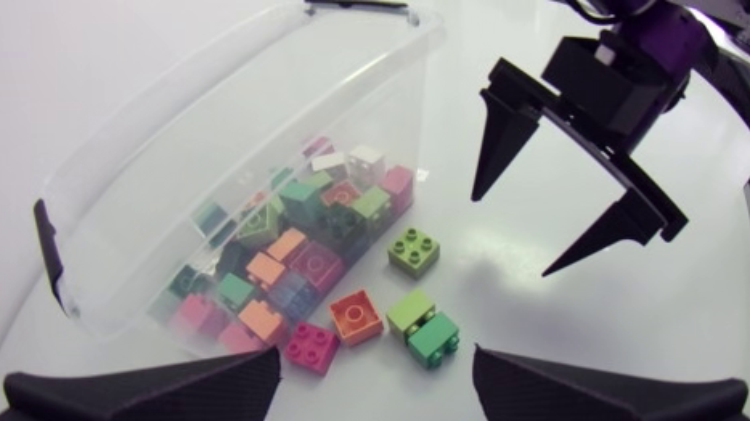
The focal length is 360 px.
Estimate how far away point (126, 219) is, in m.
0.26
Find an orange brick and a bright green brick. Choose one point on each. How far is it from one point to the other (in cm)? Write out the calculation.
Orange brick: at (355, 318), depth: about 27.9 cm
Bright green brick: at (410, 314), depth: about 25.4 cm
Difference in the image plane: about 4.0 cm
Depth difference = 27.9 - 25.4 = 2.5 cm
Total distance = sqrt(difference in the image plane^2 + depth difference^2) = sqrt(4.0^2 + 2.5^2) = 4.7 cm
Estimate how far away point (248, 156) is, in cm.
15.5
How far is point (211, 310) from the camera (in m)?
0.19
